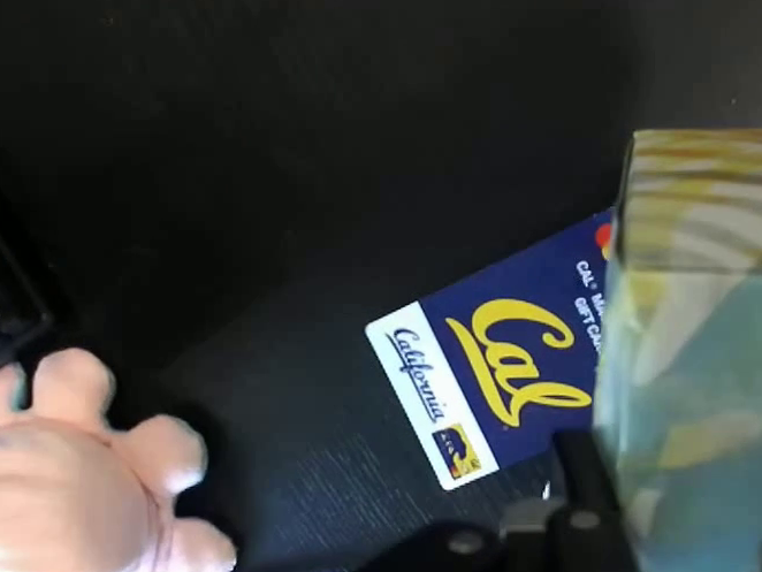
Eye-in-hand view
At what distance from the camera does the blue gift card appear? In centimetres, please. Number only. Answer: 40.9
